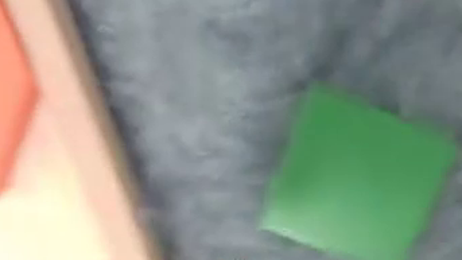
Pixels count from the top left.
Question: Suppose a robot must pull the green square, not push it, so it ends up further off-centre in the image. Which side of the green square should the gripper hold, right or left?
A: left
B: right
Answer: B: right

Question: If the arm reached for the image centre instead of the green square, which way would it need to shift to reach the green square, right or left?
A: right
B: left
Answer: A: right

